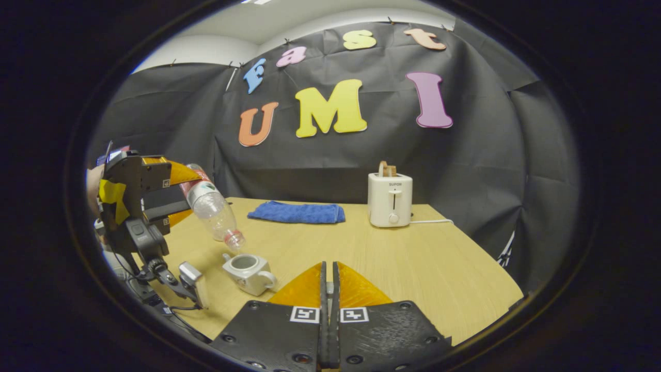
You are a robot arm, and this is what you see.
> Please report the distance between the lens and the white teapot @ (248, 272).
around 17.3cm
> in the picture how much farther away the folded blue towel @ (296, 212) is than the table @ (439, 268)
around 35.1cm
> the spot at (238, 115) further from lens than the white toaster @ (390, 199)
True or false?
true
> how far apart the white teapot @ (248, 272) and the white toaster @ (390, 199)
around 38.2cm
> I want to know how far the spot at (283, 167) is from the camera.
around 80.8cm
